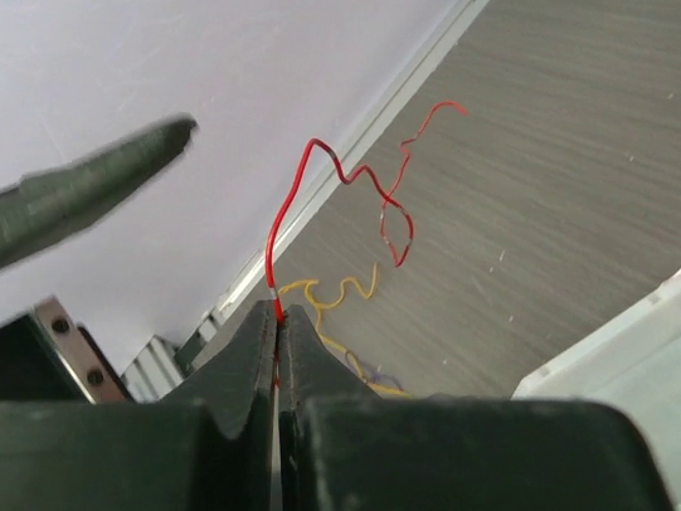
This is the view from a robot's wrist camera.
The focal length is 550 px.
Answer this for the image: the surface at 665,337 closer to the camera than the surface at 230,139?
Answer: Yep
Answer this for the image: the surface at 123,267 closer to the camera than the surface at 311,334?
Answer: Nope
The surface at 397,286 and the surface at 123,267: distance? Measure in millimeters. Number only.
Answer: 355
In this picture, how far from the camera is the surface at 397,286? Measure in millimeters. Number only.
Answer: 601
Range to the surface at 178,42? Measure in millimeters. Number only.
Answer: 598
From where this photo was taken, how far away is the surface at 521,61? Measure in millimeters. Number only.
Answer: 652
